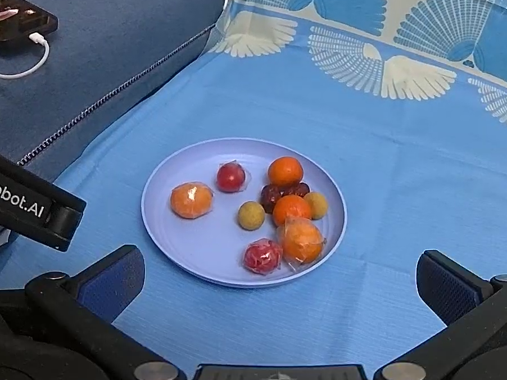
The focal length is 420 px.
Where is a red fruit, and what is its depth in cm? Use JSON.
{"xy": [263, 253], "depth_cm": 34.7}
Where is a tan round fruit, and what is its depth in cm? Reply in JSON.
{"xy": [251, 216], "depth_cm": 39.0}
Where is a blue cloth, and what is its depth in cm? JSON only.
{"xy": [435, 172], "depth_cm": 50.2}
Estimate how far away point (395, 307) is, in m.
0.342
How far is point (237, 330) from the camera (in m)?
0.312
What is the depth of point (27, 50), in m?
0.356
